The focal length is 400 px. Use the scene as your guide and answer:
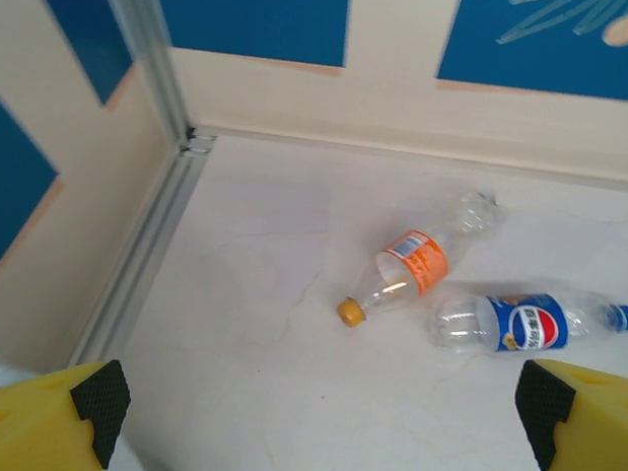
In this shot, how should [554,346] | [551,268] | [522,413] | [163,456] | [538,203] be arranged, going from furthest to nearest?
[538,203] → [551,268] → [554,346] → [163,456] → [522,413]

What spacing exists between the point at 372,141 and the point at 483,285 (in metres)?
0.284

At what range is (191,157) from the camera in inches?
25.28

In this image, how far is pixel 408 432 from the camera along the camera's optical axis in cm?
41.8

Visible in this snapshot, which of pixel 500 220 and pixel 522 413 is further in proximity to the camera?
pixel 500 220

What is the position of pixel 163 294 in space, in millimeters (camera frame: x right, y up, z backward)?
(-188, -74, -498)

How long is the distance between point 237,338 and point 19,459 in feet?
1.370

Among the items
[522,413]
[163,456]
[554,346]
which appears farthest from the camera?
[554,346]

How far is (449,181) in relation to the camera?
60.4cm

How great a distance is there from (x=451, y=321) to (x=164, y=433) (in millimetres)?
333

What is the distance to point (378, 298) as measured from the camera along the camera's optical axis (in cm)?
45.9

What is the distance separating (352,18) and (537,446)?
509 mm

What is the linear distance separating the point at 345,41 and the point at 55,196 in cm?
39.4

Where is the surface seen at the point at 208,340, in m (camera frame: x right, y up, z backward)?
(-0.124, -0.123, -0.468)

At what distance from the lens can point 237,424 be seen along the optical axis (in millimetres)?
420

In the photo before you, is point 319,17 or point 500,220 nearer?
point 319,17

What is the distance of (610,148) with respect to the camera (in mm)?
579

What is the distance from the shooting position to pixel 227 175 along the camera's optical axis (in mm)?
604

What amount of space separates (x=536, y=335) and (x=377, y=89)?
1.227 feet

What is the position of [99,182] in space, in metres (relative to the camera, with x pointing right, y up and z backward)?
(-0.274, 0.068, -0.507)

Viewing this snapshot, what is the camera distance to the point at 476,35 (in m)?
0.477

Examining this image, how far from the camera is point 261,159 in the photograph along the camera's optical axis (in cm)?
62.2

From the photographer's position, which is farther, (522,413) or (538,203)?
(538,203)
